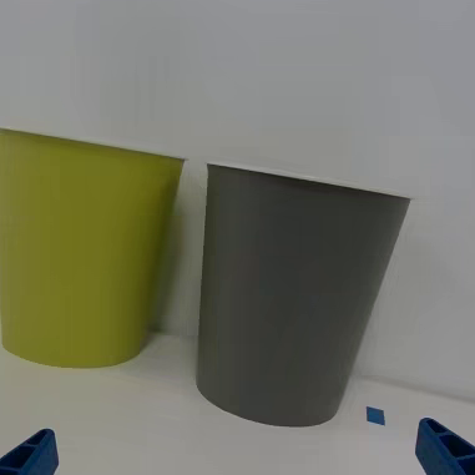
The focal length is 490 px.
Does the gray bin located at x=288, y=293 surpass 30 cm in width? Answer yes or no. no
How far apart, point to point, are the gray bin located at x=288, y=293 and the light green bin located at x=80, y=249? 20.4 cm
